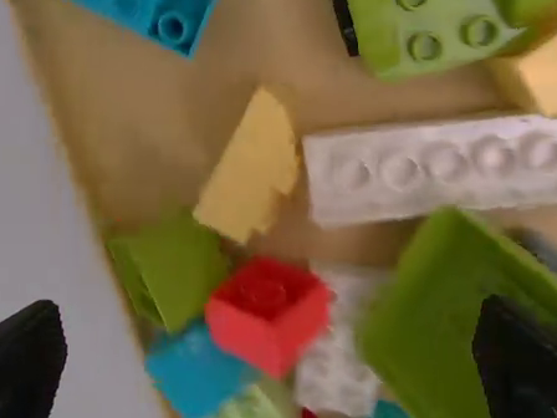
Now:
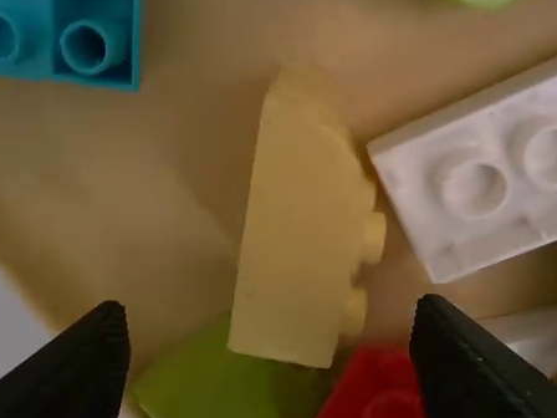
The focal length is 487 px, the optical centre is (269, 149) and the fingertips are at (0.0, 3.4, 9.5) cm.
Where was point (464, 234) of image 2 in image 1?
[340, 201]
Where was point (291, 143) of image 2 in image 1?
[262, 117]
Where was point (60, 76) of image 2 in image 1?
[151, 37]
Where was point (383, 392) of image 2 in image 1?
[265, 280]
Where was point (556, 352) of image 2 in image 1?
[369, 291]
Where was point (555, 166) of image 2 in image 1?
[400, 178]
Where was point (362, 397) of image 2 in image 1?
[252, 278]
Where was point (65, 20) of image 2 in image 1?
[164, 8]
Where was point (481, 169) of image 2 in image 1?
[361, 168]
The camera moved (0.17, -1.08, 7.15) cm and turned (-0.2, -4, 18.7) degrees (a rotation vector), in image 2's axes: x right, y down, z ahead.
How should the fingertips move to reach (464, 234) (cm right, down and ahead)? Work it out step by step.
Match in image 1: (340, 201)
Lens distortion: small
Corrected for the turn = (340, 201) rotated by (0.2, 4, -18.7) degrees = (387, 169)
Disparity in x = 387 - 464 = -77 px
Pixels from centre = 387 - 269 = 118 px
Depth = (focal length * move right - pixels from centre * move ahead) / disparity = (487 * 0.17 - 118 * 7.15) / (-77) = (82.79 - 843.7) / (-77) = -760.91 / (-77) = 9.9 cm
Right of the camera = (x - centre x) * depth / focal length = (464 - 269) * 9.9 / 487 = 4.0 cm
Down from the camera = (y - centre y) * depth / focal length = (234 - 149) * 9.9 / 487 = 1.7 cm
From the fingertips = (right, down, depth) - fingertips = (4.0, 1.7, 9.9) - (0.0, 3.4, 9.5) = (4.0, -1.7, 0.4) cm
Between the fingers? maybe
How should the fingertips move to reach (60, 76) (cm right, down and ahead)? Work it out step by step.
Match in image 1: (151, 37)
Lens distortion: small
Corrected for the turn = (151, 37) rotated by (0.2, 4, -18.7) degrees = (157, 75)
Disparity in x = 157 - 60 = 97 px
Pixels from centre = 157 - 269 = -112 px
Depth = (focal length * move right - pixels from centre * move ahead) / disparity = (487 * 0.17 - (-112) * 7.15) / 97 = (82.79 - (-800.8)) / 97 = 883.59 / 97 = 9.1 cm
Right of the camera = (x - centre x) * depth / focal length = (60 - 269) * 9.1 / 487 = -3.9 cm
Down from the camera = (y - centre y) * depth / focal length = (76 - 149) * 9.1 / 487 = -1.4 cm
From the fingertips = (right, down, depth) - fingertips = (-3.9, -1.4, 9.1) - (0.0, 3.4, 9.5) = (-3.9, -4.8, -0.4) cm
Between the fingers? no
